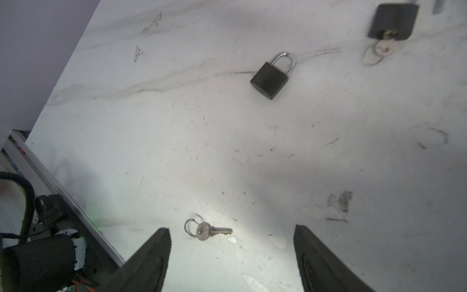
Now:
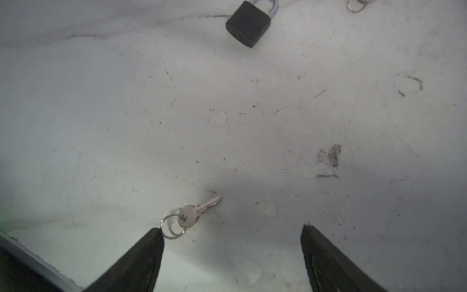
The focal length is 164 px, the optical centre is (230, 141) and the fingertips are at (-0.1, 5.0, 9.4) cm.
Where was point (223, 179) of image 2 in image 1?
[243, 210]
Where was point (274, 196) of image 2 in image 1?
[285, 231]
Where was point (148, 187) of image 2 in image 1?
[186, 208]
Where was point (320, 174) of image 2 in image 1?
[330, 217]
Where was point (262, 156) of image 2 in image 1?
[276, 194]
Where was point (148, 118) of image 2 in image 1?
[188, 154]
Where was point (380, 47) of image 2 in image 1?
[399, 98]
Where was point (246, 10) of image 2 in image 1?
[267, 70]
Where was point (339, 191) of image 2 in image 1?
[348, 236]
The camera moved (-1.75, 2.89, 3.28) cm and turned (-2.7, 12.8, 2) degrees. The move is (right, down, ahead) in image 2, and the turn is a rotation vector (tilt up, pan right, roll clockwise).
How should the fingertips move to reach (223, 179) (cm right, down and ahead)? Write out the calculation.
In image 1: (243, 210)
Lens distortion: small, but non-square pixels can throw off triangulation
Depth by eye ≈ 14.2 cm
Right of the camera ≈ -0.6 cm
Down from the camera ≈ 3.1 cm
From the fingertips = (right, down, depth) - fingertips = (-0.6, 3.1, 14.2) - (-0.1, 5.0, 9.4) = (-0.5, -1.9, 4.8) cm
Would closing now pinch that exact spot? no
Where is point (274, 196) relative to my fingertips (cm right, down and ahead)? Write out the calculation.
In image 1: (285, 231)
Lens distortion: small
With the camera's turn undone = (285, 231) rotated by (2.7, -12.8, -2) degrees = (248, 216)
Shift in x = 248 - 274 = -26 px
Pixels from centre = 248 - 230 = 18 px
Depth = (focal length × move right - pixels from centre × move ahead) / shift = (164 × (-1.75) - 18 × 3.28) / (-26) = (-287 - 59.04) / (-26) = -346.04 / (-26) = 13.3 cm
Right of the camera ≈ 3.5 cm
Down from the camera ≈ 4.2 cm
From the fingertips = (right, down, depth) - fingertips = (3.5, 4.2, 13.3) - (-0.1, 5.0, 9.4) = (3.6, -0.8, 3.9) cm
Would closing now pinch that exact spot? no
